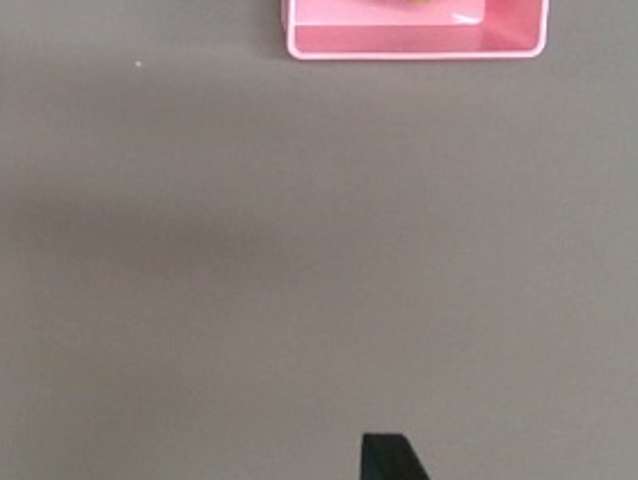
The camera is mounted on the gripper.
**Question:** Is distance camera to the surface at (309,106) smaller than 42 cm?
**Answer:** no

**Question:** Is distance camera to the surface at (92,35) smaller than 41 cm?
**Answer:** no

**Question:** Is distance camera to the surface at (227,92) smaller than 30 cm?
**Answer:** no

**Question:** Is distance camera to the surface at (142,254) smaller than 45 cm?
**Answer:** no

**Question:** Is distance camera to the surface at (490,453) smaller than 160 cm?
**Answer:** yes

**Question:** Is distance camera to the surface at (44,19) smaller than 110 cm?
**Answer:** yes

